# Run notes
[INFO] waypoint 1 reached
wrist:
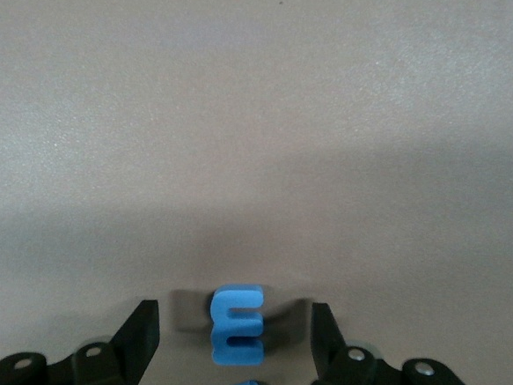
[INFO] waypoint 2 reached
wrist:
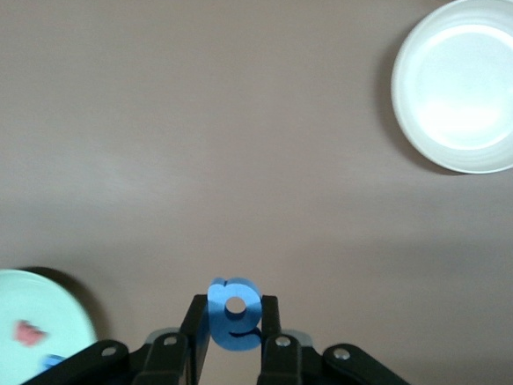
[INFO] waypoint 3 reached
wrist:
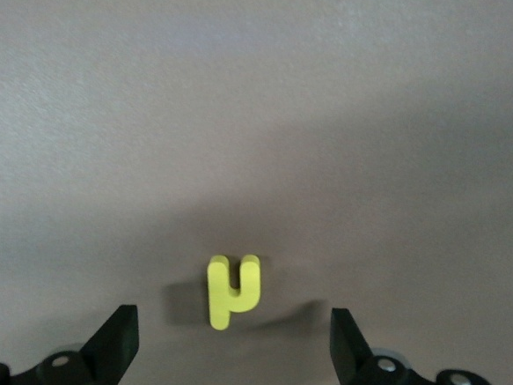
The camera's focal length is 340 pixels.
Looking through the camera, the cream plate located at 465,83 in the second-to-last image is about 15.9 inches away.
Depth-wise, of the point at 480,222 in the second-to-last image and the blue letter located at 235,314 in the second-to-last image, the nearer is the blue letter located at 235,314 in the second-to-last image.
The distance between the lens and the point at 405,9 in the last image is 5.3 inches.
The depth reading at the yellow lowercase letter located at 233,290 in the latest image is 6.2 inches.
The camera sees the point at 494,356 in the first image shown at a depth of 6.3 inches.
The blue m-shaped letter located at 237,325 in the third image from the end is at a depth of 6.1 inches.
